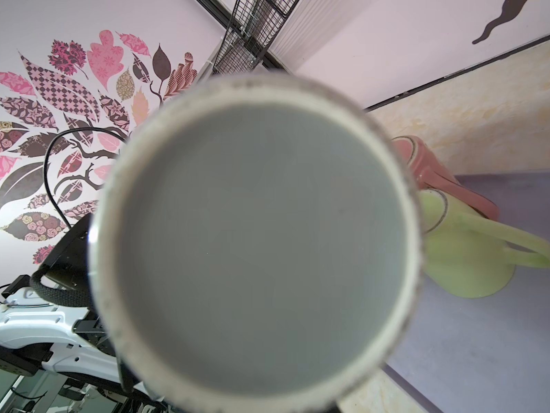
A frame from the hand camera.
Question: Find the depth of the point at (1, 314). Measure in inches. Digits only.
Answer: 12.6

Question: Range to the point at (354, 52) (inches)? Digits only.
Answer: 24.2

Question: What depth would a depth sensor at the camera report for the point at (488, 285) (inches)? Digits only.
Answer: 9.8

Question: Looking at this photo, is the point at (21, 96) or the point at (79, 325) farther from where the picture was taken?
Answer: point at (21, 96)

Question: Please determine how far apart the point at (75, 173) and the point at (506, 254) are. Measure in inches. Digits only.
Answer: 35.8

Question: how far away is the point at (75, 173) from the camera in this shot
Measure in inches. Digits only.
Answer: 25.2

